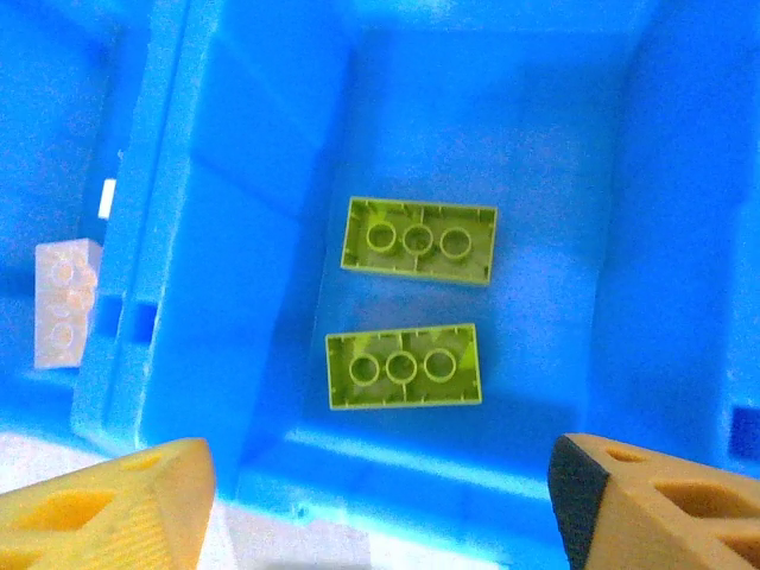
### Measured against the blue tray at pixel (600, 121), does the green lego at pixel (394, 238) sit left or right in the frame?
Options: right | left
left

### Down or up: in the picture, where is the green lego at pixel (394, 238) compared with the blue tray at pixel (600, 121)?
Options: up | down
down

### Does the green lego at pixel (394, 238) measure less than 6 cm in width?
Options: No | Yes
Yes

